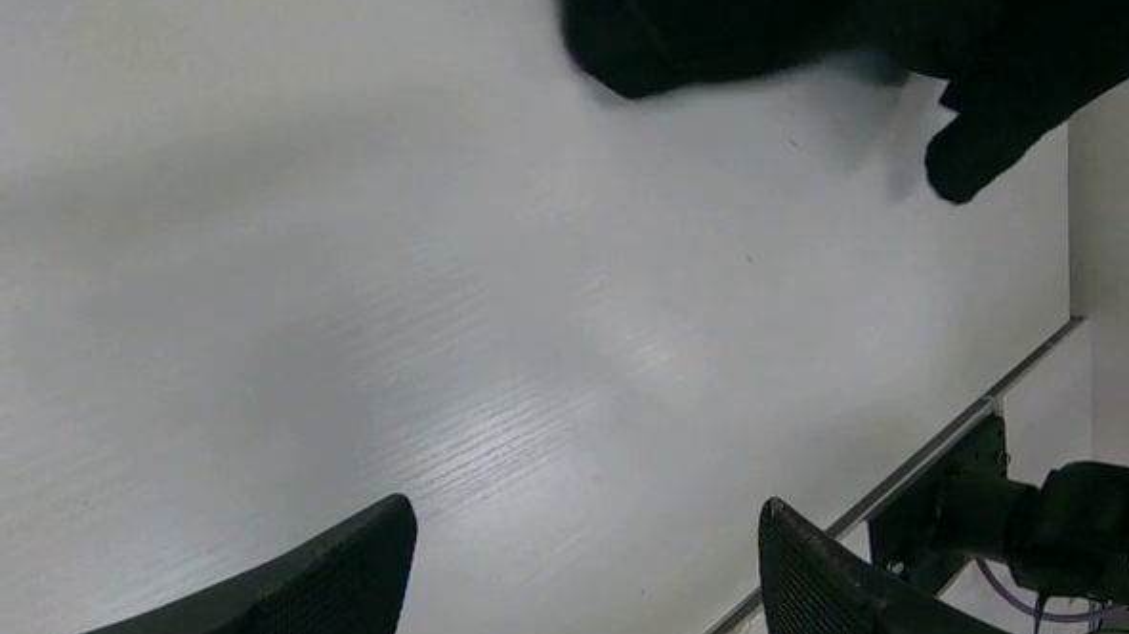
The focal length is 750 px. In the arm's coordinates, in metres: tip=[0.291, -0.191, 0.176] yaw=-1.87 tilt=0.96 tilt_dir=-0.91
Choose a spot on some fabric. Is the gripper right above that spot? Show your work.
Fabric: pixel (1028, 37)
Spot straight below the gripper: (314, 419)
Error right in the image: about 0.325 m
Error up in the image: about 0.177 m
Image right, in the arm's axes = (cos(yaw), sin(yaw)) = (cos(-1.87), sin(-1.87)) = (-0.295, -0.956)
Image up, in the arm's axes = (-sin(yaw), cos(yaw)) = (0.956, -0.295)
Move = error right * image right + error up * image up = 0.325 * (-0.295, -0.956) + 0.177 * (0.956, -0.295) = (0.073, -0.363) m
Target = tip + move = (0.291, -0.191) + (0.073, -0.363) = (0.364, -0.554) m
Distance to move = sqrt(0.073^2 + (-0.363)^2) = 0.370 m
Lined up (within 0.02 m)? 0.370 >= 0.02, so no
